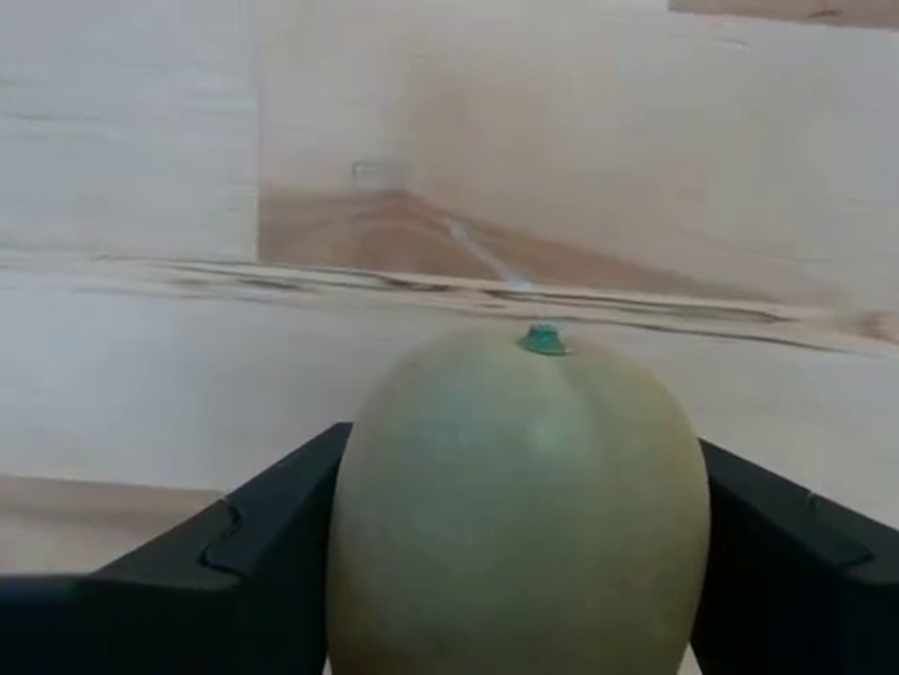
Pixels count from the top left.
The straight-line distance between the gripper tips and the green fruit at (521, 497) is 1.5 inches.
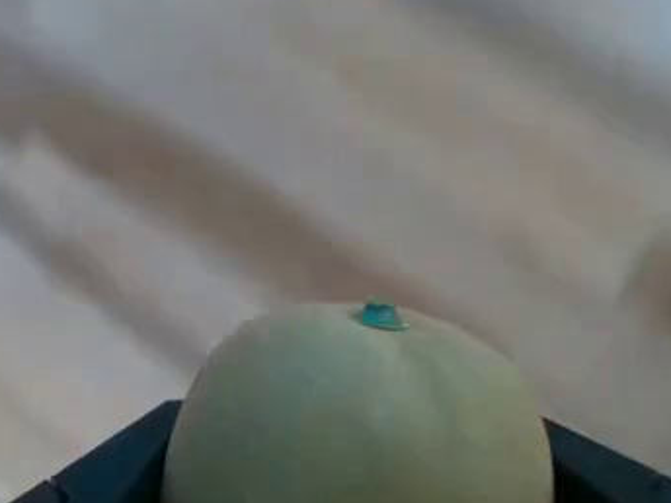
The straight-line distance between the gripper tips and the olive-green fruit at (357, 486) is 1.6 inches.
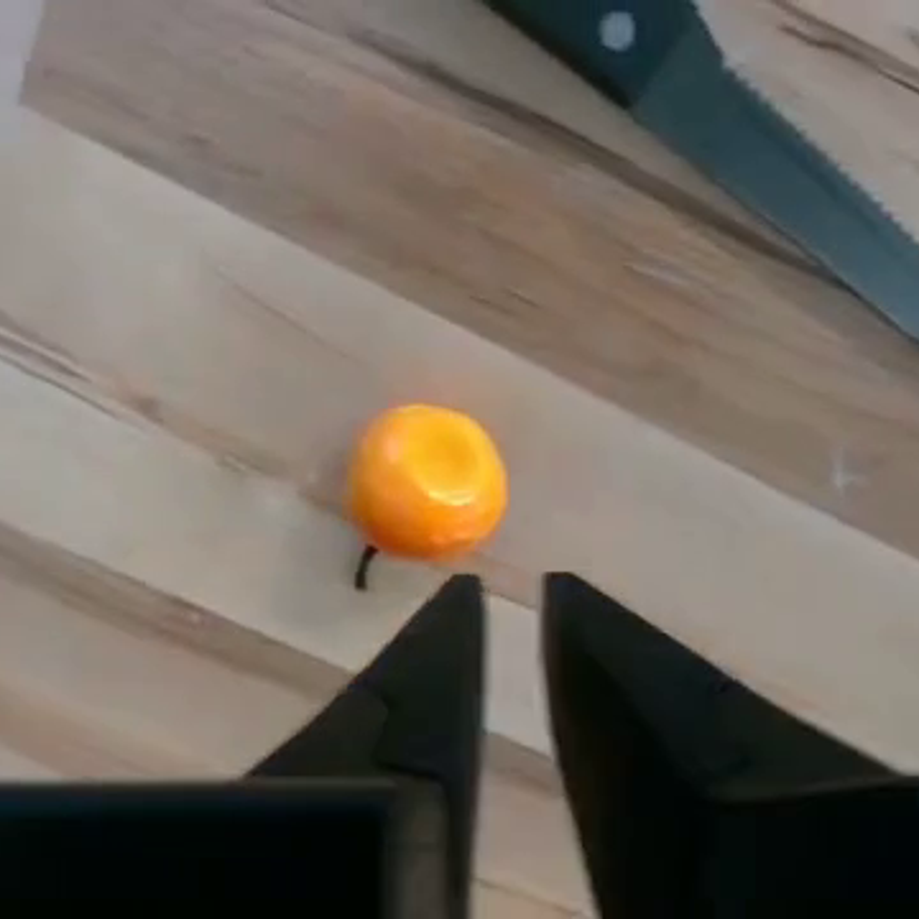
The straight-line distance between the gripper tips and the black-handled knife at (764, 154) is 3.9 inches.
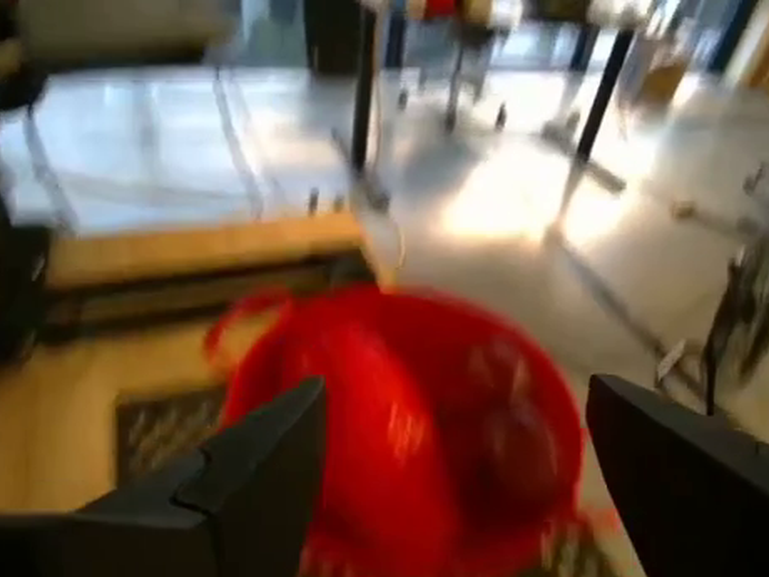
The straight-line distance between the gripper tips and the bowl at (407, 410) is 5.2 inches.
